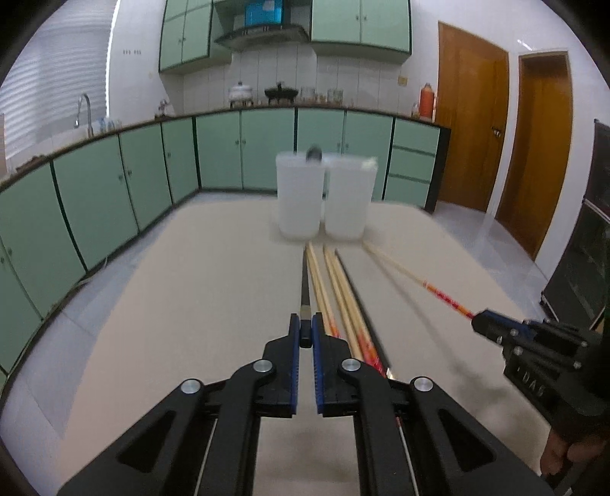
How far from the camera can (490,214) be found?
6.705 feet

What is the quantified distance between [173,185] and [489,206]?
10.586 feet

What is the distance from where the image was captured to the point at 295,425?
0.480 feet

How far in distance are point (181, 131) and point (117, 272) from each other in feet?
4.096

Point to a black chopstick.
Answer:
[304,282]

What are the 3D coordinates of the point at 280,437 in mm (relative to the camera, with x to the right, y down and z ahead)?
(-18, 133, 137)

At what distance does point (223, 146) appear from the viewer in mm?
1756

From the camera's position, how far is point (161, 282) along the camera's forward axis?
0.272 metres

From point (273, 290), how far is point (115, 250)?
61.01 inches

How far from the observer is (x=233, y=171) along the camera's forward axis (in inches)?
73.93

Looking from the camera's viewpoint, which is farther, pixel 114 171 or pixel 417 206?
pixel 417 206

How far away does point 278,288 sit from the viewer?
276 millimetres

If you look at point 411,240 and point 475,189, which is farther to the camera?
point 475,189

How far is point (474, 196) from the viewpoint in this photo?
2028 millimetres

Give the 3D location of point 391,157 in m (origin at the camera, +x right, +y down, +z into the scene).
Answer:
(0.659, -0.777, 1.569)

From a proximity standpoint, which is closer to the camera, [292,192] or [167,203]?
[292,192]

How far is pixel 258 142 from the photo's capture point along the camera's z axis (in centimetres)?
169.8

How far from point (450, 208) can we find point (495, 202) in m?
0.689
